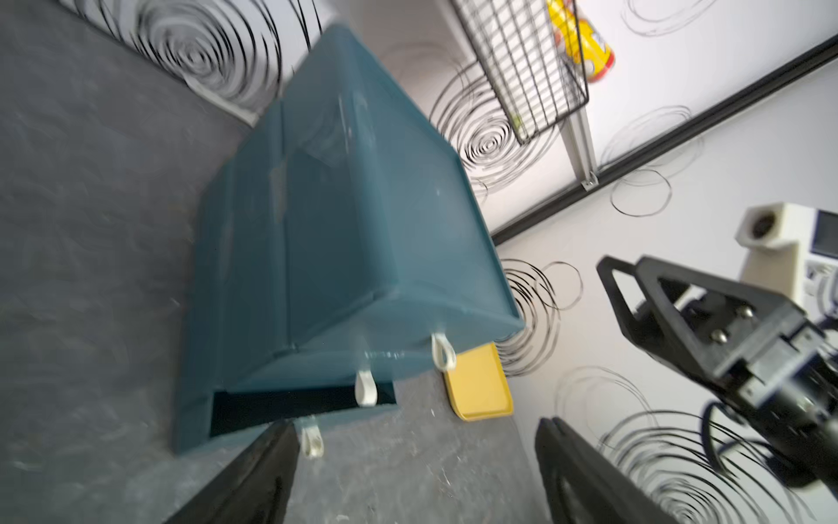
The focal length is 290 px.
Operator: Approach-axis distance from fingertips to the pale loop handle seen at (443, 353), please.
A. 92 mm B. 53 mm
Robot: A
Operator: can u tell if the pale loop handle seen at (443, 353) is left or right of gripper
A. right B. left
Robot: A
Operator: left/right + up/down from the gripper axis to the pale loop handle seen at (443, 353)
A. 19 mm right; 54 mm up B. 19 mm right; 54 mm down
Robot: B
